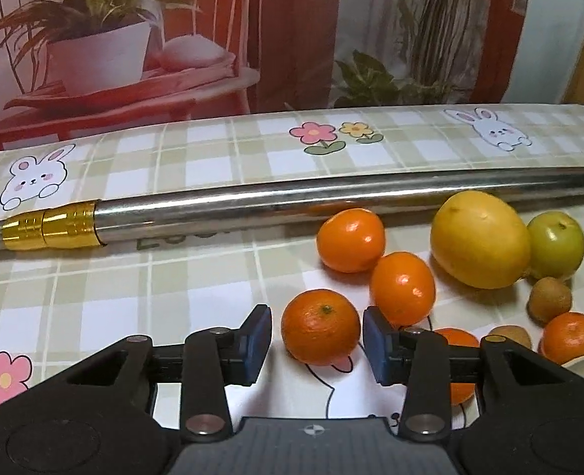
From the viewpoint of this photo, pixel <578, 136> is 0.340 m away.
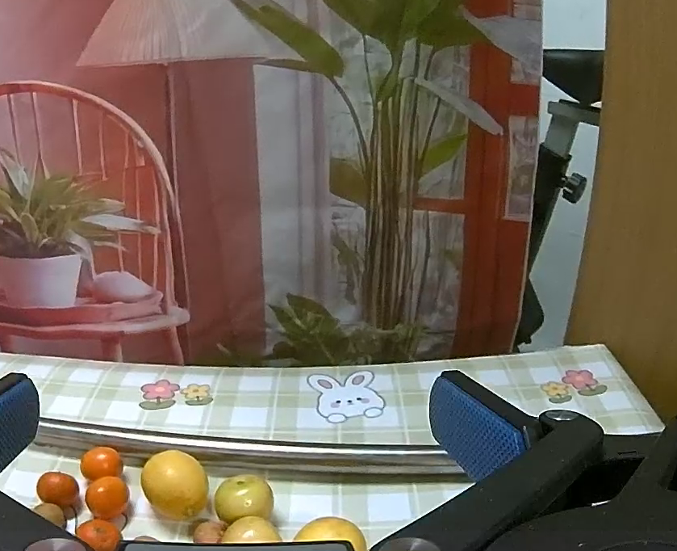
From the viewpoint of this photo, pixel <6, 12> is 0.658 m away.
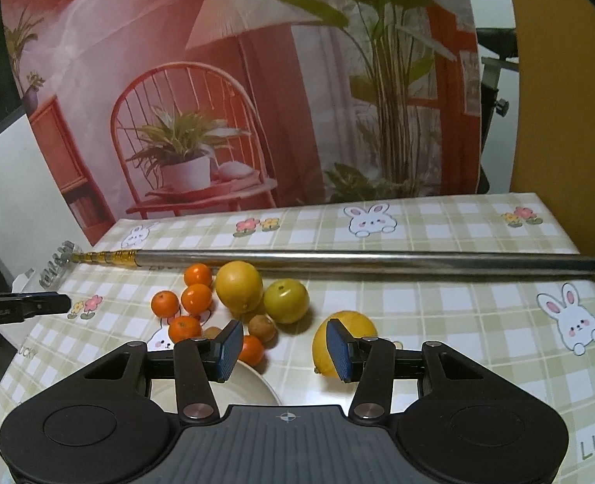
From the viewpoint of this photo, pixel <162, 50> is 0.515 m away.
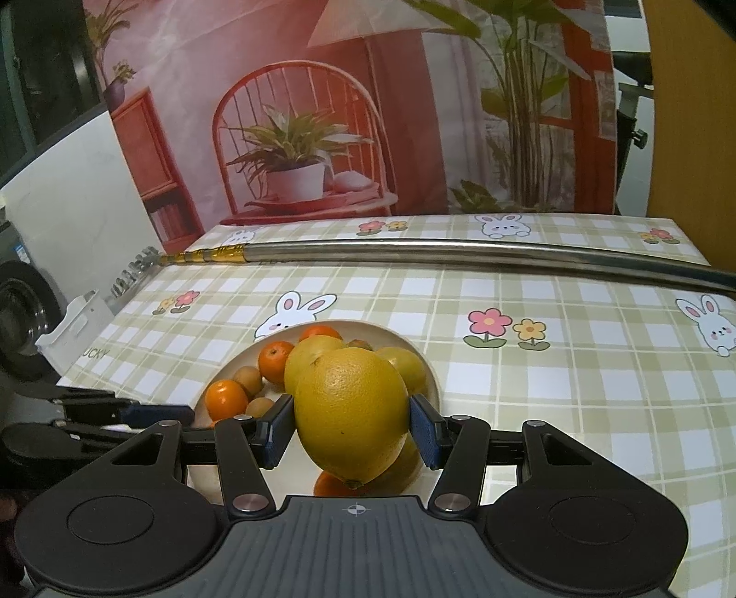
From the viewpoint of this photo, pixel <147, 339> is 0.436 m away.
